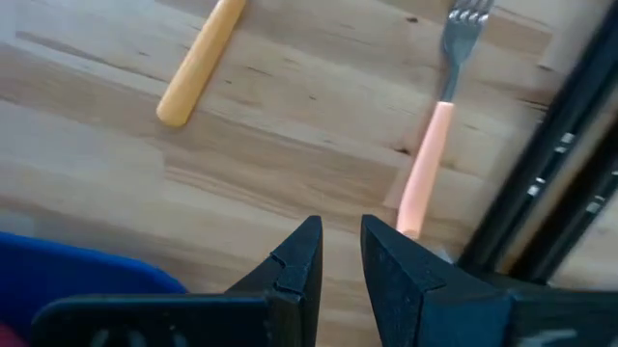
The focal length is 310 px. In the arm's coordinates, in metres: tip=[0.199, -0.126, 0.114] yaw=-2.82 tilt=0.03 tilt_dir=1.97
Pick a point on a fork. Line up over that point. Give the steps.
Fork: pixel (468, 14)
Spot straight below the gripper: (329, 133)
Gap right in the picture: about 0.089 m
Gap up in the picture: about 0.079 m
Picture right, in the arm's axes = (cos(yaw), sin(yaw)) = (cos(-2.82), sin(-2.82)) = (-0.949, -0.316)
Picture up, in the arm's axes = (-sin(yaw), cos(yaw)) = (0.316, -0.949)
Move = gap right * picture right + gap up * picture up = 0.089 * (-0.949, -0.316) + 0.079 * (0.316, -0.949) = (-0.059, -0.103) m
Target = tip + move = (0.199, -0.126) + (-0.059, -0.103) = (0.140, -0.229) m
Distance to move = sqrt((-0.059)^2 + (-0.103)^2) = 0.119 m
Lined up before the move (within 0.02 m)? 0.119 >= 0.02, so no
